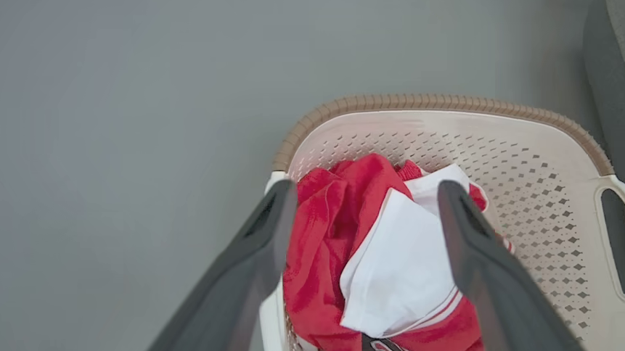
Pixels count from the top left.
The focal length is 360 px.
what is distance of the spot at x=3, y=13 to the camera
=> about 36.4 cm
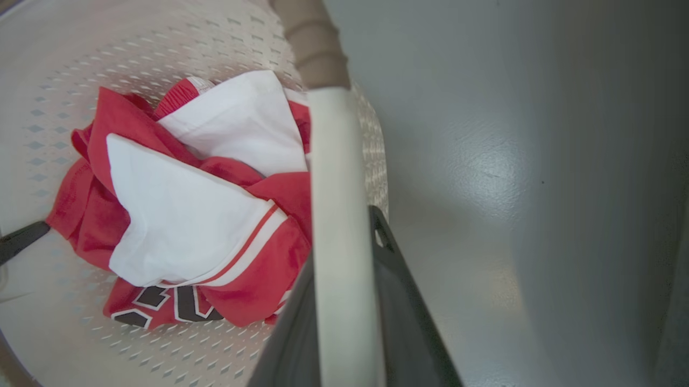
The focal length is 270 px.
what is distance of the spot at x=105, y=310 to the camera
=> about 19.0 cm
